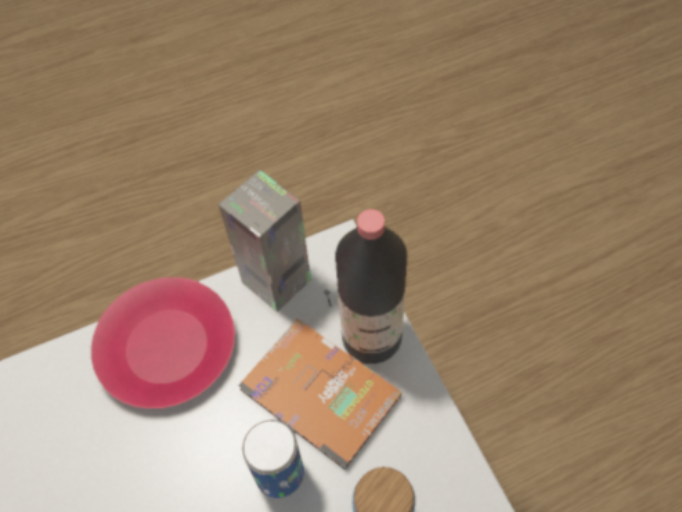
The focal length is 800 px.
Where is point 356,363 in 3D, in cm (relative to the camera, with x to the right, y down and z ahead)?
(2.2, 15.0, 113.0)

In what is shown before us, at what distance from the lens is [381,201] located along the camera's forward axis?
2.026 meters

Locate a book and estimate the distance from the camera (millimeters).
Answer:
(320, 392), 1111 millimeters

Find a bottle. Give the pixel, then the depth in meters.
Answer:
(371, 288), 0.945 meters

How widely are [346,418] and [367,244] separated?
293 mm

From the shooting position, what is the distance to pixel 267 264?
107.2cm

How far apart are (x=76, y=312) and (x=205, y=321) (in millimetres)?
831

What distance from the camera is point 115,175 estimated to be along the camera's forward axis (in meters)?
2.095

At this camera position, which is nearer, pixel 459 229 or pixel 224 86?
pixel 459 229

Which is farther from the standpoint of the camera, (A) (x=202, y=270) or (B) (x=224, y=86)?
(B) (x=224, y=86)

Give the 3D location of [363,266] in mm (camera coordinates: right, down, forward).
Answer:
(26, 12, 930)

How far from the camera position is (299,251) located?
112.2 centimetres

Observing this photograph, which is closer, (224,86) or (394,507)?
(394,507)

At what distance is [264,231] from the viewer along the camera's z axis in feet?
3.313

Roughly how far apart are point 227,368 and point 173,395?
0.081m

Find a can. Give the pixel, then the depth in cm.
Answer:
[273,458], 96.2 cm

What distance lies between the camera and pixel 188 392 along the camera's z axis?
3.663ft

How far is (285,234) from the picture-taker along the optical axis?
1.058 m

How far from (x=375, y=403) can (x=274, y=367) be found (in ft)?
0.492

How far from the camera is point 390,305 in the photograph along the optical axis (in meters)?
0.999

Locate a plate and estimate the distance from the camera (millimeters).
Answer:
[162, 342], 1171 millimeters
